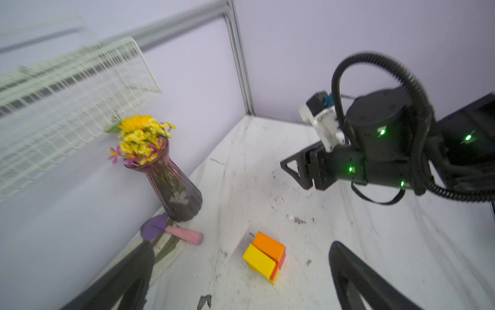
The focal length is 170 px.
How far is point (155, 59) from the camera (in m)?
0.459
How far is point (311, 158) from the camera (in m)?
0.288
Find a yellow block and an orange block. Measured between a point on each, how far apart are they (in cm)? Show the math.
Yellow block: pixel (260, 263), depth ≈ 32.1 cm
Orange block: pixel (263, 242), depth ≈ 34.4 cm
Difference in the image plane ≈ 2.6 cm
Depth difference = 34.4 - 32.1 = 2.3 cm
Total distance = sqrt(difference in the image plane^2 + depth difference^2) = sqrt(2.6^2 + 2.3^2) = 3.5 cm
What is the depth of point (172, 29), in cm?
47.0
